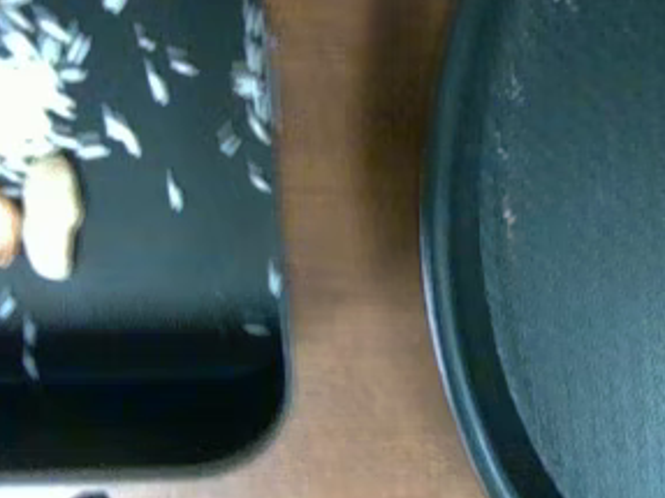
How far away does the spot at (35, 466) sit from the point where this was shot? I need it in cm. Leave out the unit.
19.6

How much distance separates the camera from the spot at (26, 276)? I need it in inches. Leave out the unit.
8.8

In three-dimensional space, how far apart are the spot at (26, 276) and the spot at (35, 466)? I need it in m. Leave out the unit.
0.053

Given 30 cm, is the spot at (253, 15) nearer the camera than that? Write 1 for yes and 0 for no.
1

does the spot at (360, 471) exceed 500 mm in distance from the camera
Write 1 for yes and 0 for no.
0

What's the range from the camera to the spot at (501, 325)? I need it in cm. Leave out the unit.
20.8

